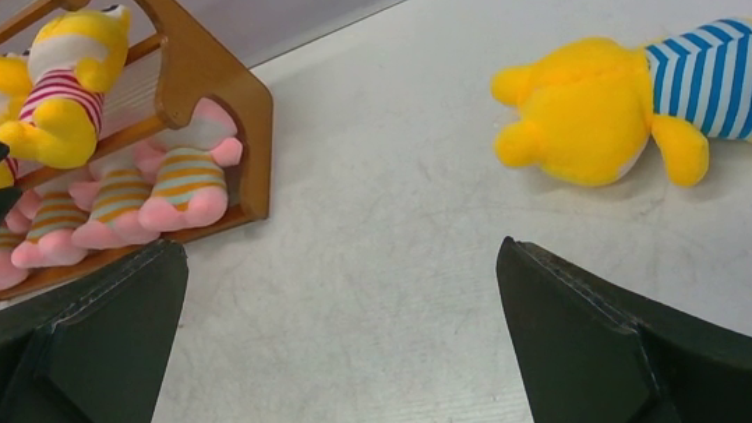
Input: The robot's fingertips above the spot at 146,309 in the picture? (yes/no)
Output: Yes.
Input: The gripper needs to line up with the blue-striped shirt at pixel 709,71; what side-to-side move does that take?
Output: Probably 9.8 inches right.
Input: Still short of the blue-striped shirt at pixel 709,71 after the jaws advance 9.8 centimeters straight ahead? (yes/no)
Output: yes
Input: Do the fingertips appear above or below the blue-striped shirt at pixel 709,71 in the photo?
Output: In the photo, the fingertips are below the blue-striped shirt at pixel 709,71.
